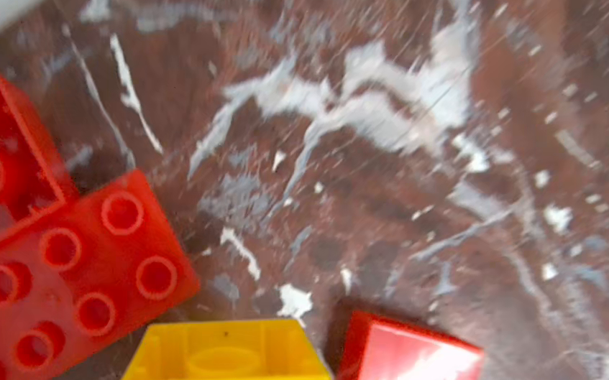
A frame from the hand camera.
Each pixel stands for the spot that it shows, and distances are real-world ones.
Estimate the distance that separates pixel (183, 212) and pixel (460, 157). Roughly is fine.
Estimated: 8 cm.

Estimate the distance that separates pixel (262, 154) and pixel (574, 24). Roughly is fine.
Estimated: 10 cm.

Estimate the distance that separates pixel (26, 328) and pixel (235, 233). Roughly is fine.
Estimated: 6 cm.

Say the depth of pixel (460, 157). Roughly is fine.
Looks like 15 cm.

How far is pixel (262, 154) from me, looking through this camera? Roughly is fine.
Pixel (262, 154) sits about 14 cm away.

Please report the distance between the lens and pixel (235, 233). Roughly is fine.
14 cm.

